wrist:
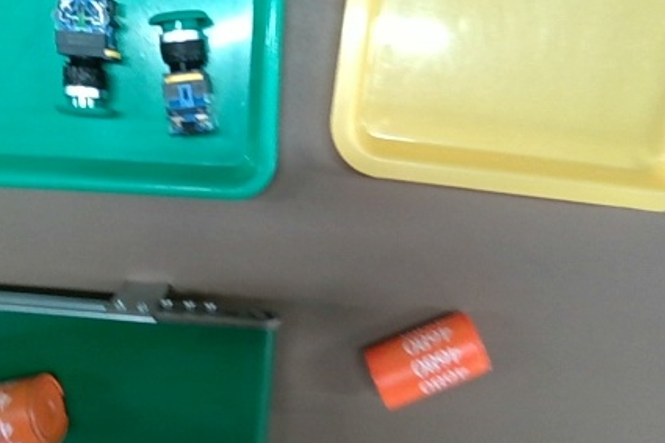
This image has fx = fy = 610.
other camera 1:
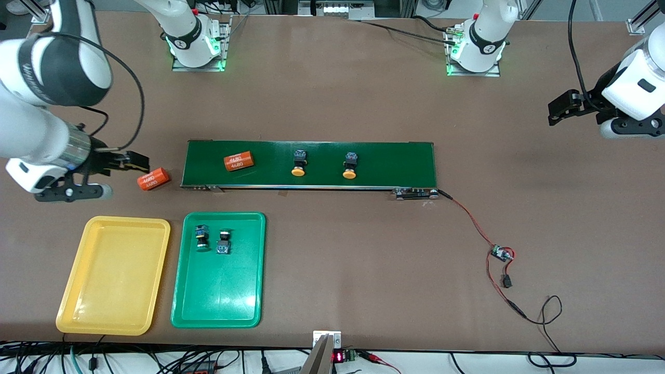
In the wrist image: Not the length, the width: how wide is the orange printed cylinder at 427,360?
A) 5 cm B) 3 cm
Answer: A
